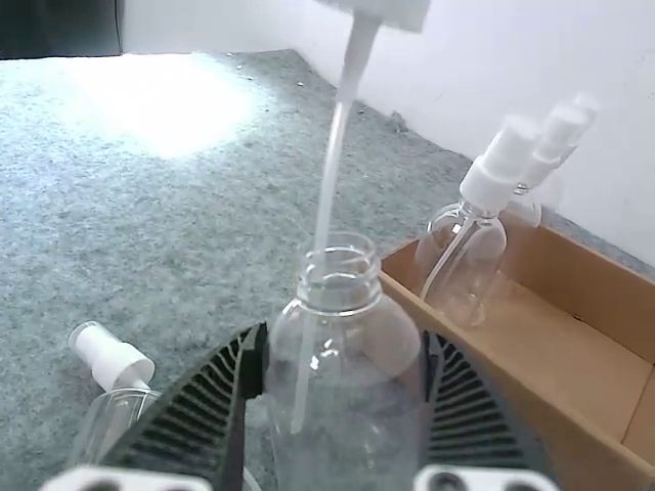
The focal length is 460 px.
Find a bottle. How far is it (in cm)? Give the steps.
Pixel: (358, 439)
Edges: (269, 361), (422, 361)
Size in pixels = 422 - 269 = 153 px
Real size: about 4.2 cm
Distance from the camera = focal length * real size / size in pixels = 460 * 4.2 / 153 = 12.6 cm
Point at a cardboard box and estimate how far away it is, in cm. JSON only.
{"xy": [565, 340], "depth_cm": 34.0}
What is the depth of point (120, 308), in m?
0.279
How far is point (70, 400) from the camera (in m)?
0.226
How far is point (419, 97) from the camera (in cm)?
61.0
